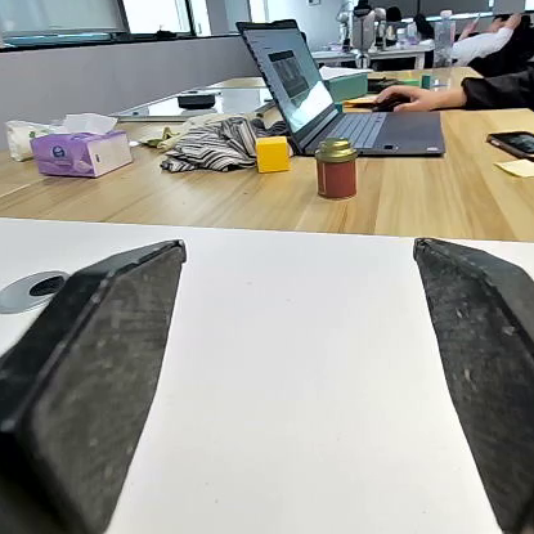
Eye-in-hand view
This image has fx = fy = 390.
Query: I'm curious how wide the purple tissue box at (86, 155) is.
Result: About 7.2cm
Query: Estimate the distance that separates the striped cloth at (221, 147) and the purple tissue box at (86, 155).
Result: About 22.0cm
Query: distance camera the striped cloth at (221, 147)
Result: About 67.5cm
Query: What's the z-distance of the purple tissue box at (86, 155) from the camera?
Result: About 64.4cm
